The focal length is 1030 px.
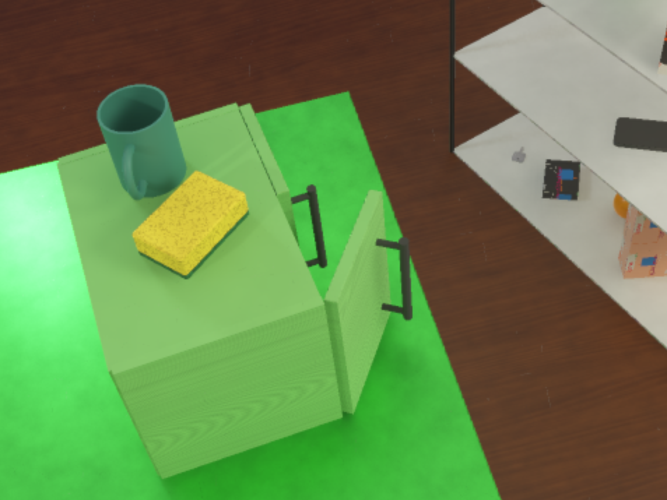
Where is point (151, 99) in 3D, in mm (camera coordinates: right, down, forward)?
(-192, -159, 1090)

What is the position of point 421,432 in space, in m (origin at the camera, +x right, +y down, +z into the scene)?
(0.097, 0.201, 1.134)

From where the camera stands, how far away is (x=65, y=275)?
1326 millimetres

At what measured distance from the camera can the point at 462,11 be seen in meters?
2.601

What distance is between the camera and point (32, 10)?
2.784 m

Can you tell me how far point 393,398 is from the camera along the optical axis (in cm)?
116.4

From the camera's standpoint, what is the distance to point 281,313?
38.94 inches

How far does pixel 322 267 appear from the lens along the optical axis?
124.4 cm

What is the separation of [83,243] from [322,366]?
0.923 ft

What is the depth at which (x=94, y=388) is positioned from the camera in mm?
1208

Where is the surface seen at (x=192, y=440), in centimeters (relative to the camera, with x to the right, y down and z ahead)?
(-15.0, 20.3, 108.7)

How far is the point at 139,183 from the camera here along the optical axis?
3.552 feet

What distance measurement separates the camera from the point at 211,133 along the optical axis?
1.161 metres

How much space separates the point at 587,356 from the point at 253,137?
100.9cm

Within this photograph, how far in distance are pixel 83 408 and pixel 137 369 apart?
0.259 metres
